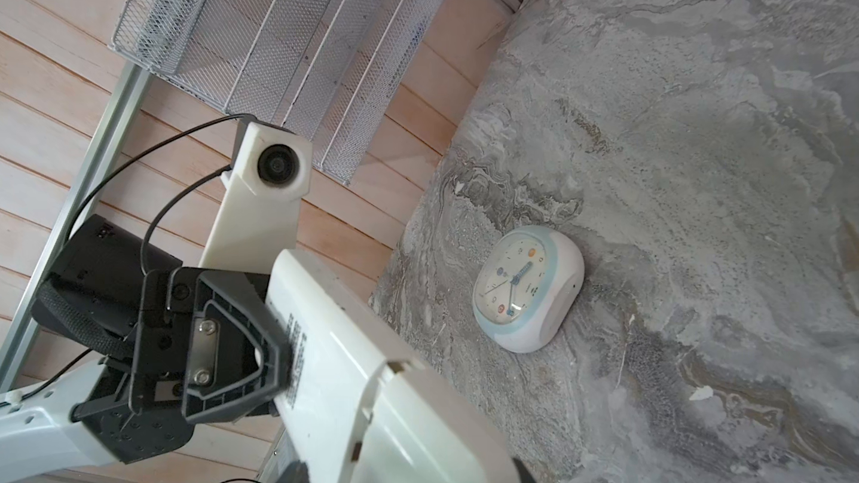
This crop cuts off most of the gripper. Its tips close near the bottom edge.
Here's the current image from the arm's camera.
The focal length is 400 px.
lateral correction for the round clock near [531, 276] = right
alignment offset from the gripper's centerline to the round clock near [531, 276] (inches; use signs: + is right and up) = [4, -3]
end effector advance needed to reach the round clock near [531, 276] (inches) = 9
